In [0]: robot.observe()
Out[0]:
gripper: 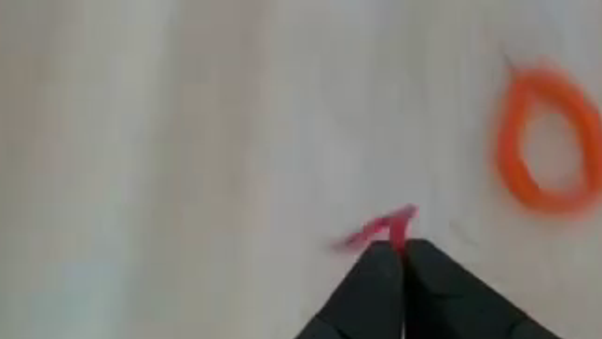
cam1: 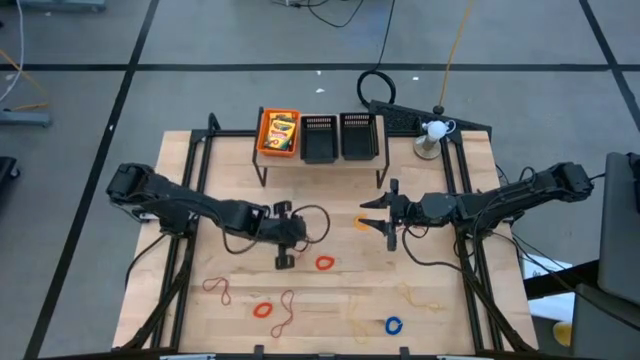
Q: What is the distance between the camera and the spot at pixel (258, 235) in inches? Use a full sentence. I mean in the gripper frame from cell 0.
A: Seen from the camera, the spot at pixel (258, 235) lies at a depth of 9.3 in.
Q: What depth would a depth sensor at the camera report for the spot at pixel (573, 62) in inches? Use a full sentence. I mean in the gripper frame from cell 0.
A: The spot at pixel (573, 62) is at a depth of 9.2 in.
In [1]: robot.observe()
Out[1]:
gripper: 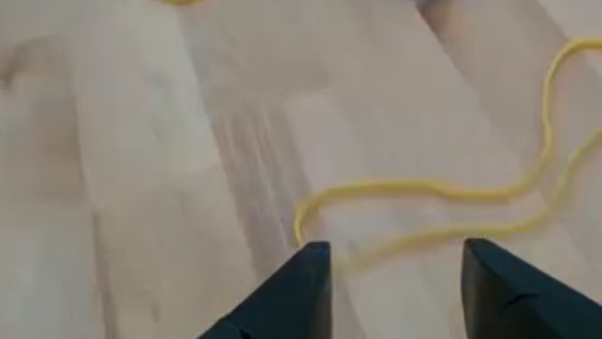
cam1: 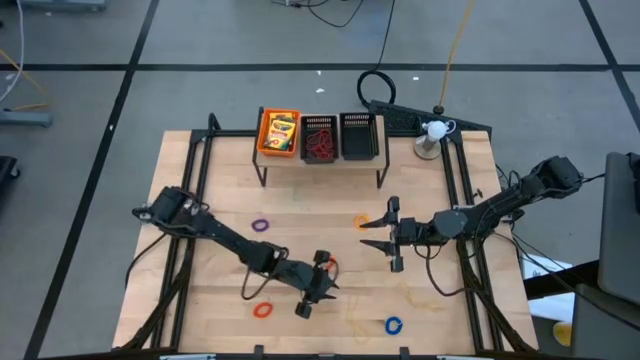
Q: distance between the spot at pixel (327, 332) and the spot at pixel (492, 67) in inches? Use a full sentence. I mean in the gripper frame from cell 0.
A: The straight-line distance between the spot at pixel (327, 332) and the spot at pixel (492, 67) is 7.5 in.
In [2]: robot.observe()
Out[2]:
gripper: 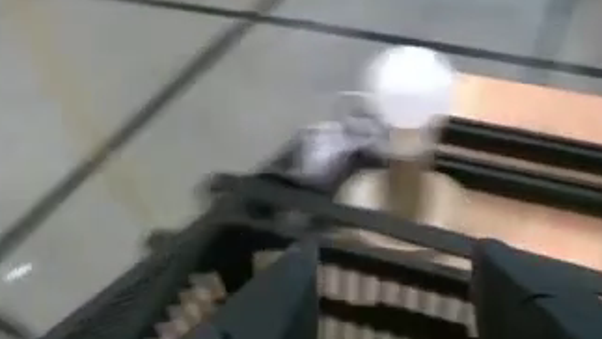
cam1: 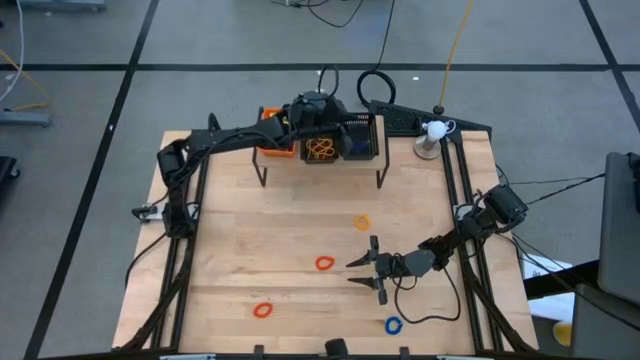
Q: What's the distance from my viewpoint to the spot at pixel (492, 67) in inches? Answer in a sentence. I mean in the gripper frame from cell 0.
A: The distance between the camera and the spot at pixel (492, 67) comes out to 9.4 in.
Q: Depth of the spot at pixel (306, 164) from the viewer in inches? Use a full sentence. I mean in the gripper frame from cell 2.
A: By my estimate, the spot at pixel (306, 164) is 19.3 in from the camera.
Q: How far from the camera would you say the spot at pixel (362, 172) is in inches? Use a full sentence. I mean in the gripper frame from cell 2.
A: The distance from the camera to the spot at pixel (362, 172) is 19.6 in.
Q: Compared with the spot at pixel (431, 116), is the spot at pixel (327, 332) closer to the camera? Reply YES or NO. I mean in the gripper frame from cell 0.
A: YES
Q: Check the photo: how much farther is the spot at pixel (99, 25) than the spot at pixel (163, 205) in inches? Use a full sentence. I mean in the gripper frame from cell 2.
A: The front-to-back separation from the spot at pixel (163, 205) back to the spot at pixel (99, 25) is 37.9 in.
